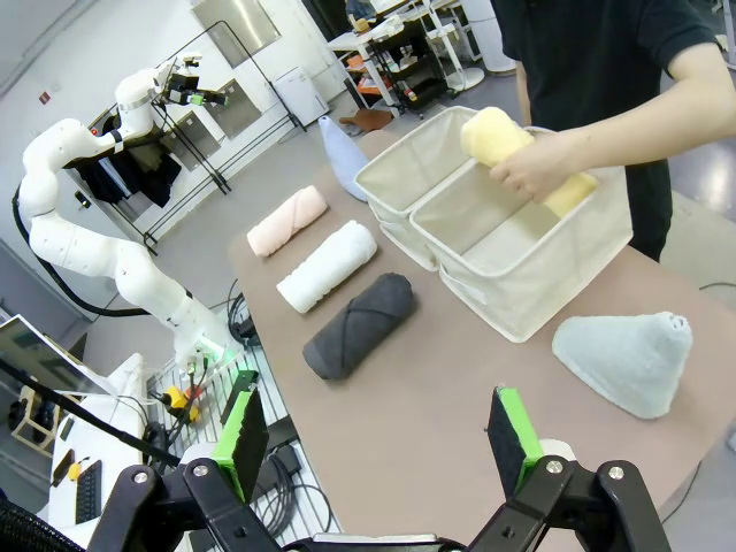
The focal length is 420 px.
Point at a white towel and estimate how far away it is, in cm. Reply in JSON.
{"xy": [629, 357], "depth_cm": 35.4}
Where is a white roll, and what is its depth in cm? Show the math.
Position in the image: (349, 247)
Edge pixels: (286, 300), (369, 231)
Apparent size = √((369 - 286)² + (300 - 231)²) = 108 px
Real size ≈ 21.0 cm
Distance = focal length · real size / apparent size = 420 · 21.0 / 108 = 81.7 cm
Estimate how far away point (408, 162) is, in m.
0.843
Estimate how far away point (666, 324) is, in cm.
28.4
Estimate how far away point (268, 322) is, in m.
0.883
